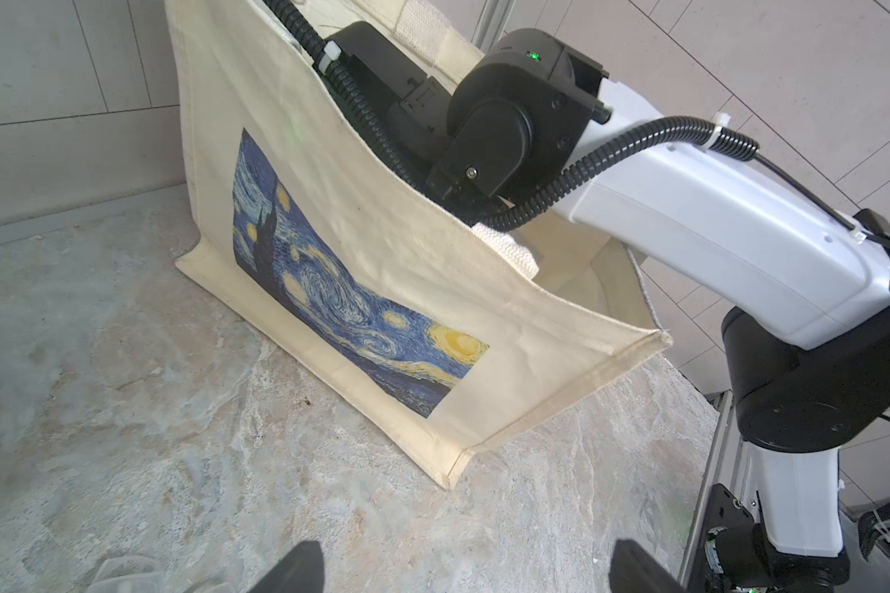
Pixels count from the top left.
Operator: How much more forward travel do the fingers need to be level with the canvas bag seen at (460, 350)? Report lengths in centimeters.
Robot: About 17 centimeters
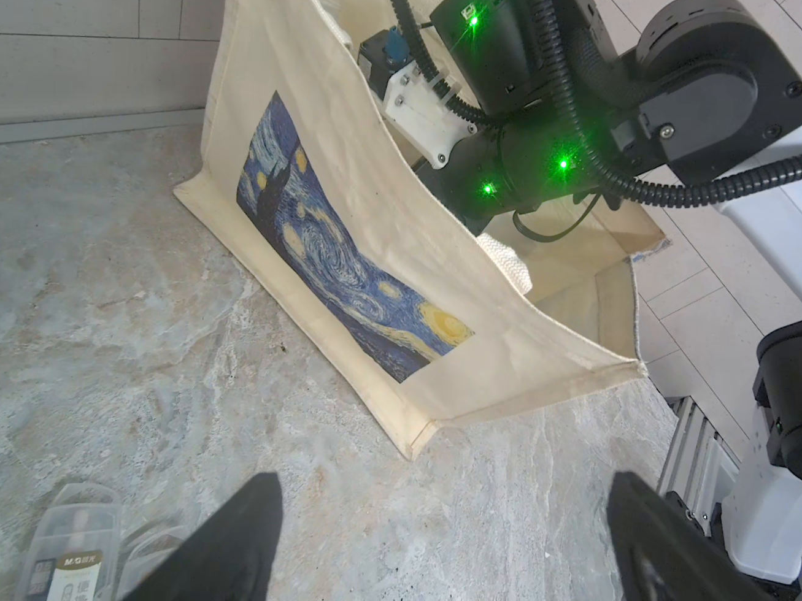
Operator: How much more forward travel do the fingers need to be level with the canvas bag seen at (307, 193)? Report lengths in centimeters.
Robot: About 23 centimeters
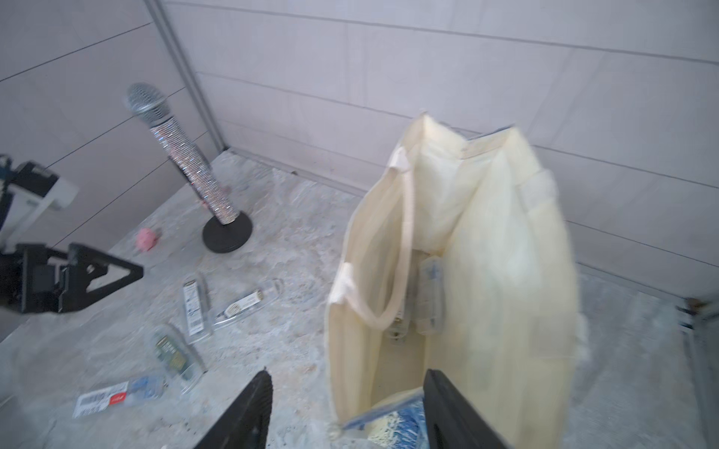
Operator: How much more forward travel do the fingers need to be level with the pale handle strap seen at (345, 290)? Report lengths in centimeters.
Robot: About 10 centimeters
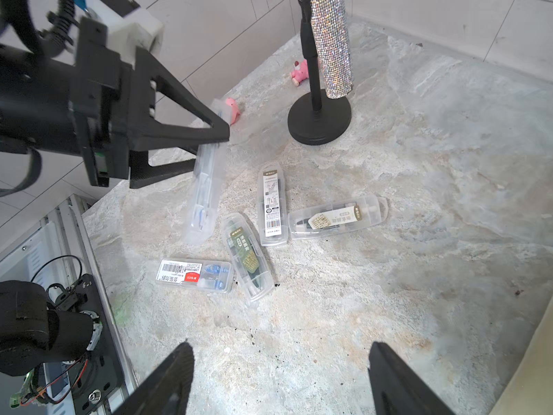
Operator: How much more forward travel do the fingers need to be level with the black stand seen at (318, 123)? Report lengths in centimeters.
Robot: About 38 centimeters
